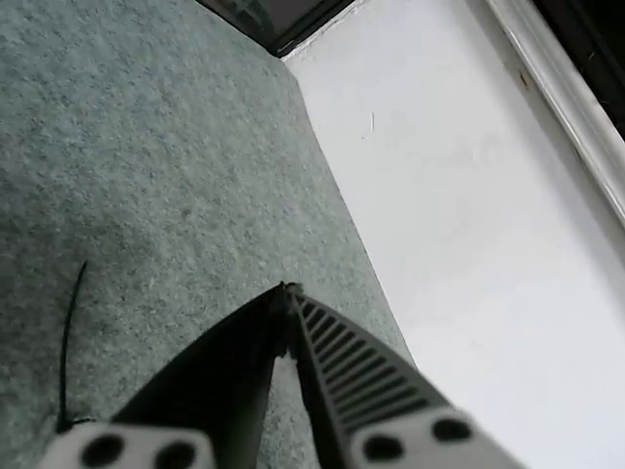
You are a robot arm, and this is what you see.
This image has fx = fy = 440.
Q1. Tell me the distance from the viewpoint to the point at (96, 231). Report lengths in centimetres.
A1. Estimated at 22.2 cm.

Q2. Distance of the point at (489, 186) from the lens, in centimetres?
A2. 46.2 cm or so.

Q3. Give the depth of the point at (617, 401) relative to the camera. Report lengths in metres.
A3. I'd estimate 0.403 m.

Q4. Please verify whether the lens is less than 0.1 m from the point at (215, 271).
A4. no

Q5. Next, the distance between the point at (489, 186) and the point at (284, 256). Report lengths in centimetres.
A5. 24.2 cm

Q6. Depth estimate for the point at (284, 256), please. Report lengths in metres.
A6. About 0.359 m from the camera.

